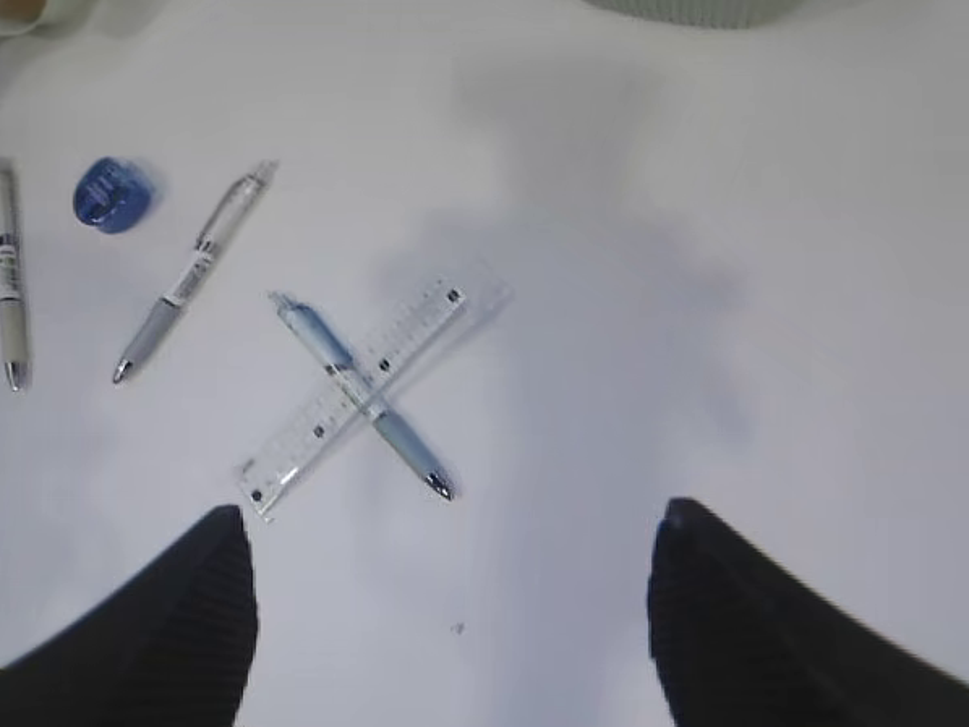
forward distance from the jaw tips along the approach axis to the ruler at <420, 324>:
26.4 cm
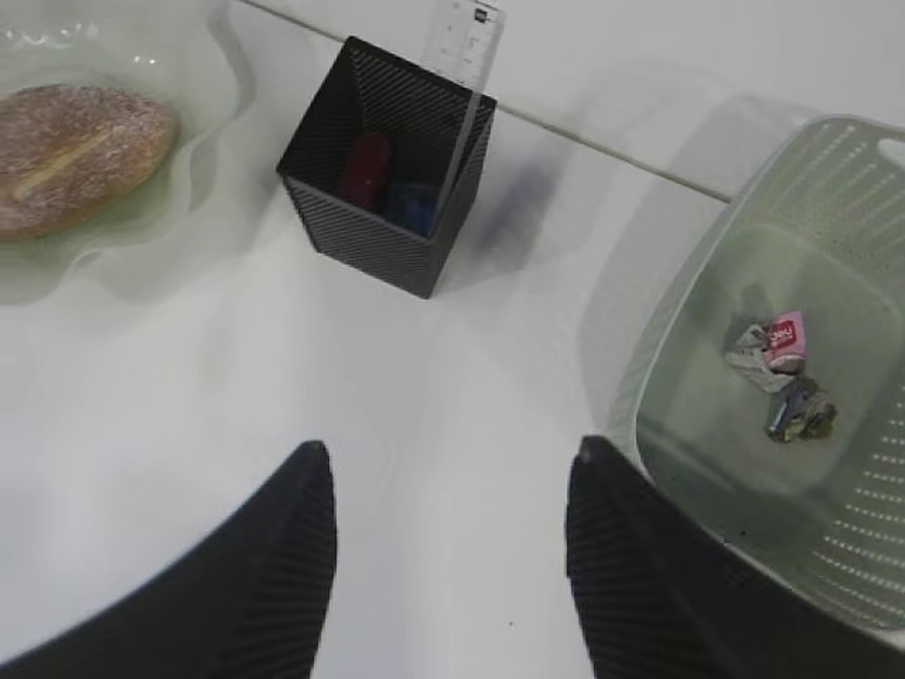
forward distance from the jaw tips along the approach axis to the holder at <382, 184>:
26.1 cm
